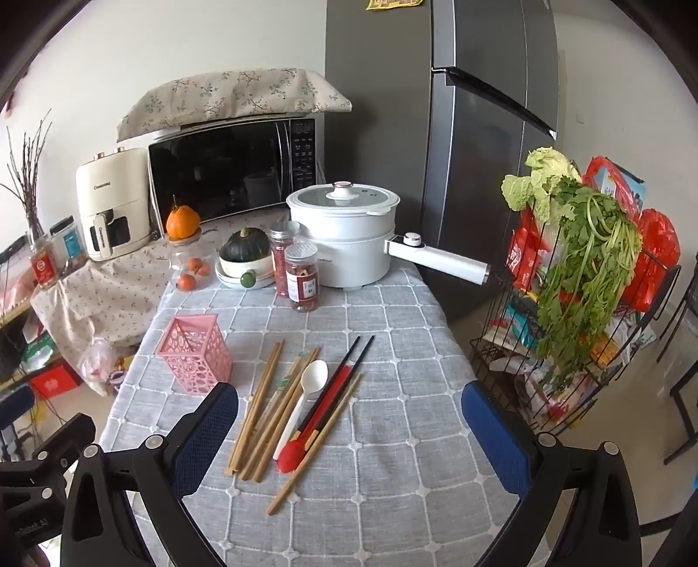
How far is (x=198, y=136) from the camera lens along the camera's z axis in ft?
1.499

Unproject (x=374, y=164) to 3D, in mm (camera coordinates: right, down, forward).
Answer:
(70, -427, 721)

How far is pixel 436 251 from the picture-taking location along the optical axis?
0.479 metres

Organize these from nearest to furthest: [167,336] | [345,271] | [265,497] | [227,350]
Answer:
1. [265,497]
2. [167,336]
3. [227,350]
4. [345,271]

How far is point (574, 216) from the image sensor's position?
19.2 centimetres

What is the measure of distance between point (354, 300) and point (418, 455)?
1.044 feet

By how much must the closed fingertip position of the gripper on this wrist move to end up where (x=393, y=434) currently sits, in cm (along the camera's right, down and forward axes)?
(5.1, 12.2, 17.6)

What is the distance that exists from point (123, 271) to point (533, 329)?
3.139 ft

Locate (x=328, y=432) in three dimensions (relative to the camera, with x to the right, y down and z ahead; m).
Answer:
(-0.028, 0.156, 0.308)

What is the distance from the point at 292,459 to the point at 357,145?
33.37 inches

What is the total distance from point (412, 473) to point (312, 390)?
0.572ft

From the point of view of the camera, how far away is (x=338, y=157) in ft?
2.774

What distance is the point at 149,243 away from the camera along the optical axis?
589mm

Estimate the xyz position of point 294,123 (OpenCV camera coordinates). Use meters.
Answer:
(-0.146, -0.472, 0.562)

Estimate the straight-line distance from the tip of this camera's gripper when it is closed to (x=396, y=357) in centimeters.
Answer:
29.2

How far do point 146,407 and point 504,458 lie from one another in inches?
17.50

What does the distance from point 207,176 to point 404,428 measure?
26.21 inches

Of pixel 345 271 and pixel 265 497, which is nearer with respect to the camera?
pixel 265 497

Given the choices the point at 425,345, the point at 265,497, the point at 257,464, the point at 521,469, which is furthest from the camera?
the point at 425,345

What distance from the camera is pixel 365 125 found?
0.682 metres

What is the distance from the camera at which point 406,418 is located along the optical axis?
32.3 centimetres

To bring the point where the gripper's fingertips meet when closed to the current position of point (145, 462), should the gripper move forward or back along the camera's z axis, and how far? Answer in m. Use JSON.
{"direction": "back", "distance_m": 0.079}

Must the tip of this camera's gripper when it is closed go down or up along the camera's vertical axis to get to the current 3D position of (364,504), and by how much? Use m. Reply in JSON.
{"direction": "down", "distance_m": 0.175}

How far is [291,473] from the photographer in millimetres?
261

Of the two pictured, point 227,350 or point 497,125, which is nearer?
point 227,350

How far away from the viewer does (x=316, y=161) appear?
66.5 cm
